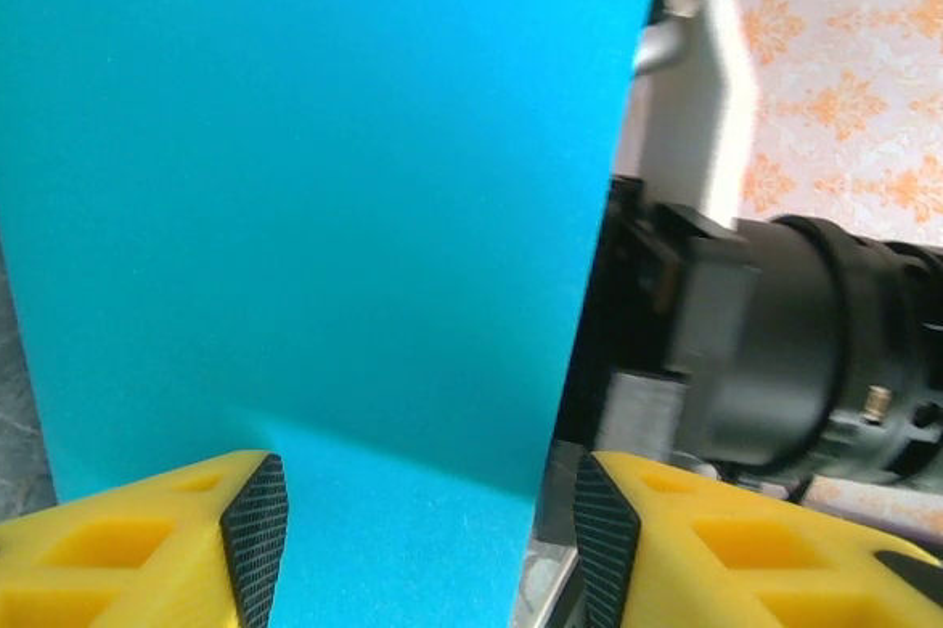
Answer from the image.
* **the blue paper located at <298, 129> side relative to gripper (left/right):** left
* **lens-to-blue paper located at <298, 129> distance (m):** 0.076
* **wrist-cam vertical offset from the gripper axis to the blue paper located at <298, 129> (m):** up 0.051
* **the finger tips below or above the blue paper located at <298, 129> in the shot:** below
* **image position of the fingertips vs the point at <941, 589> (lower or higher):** higher
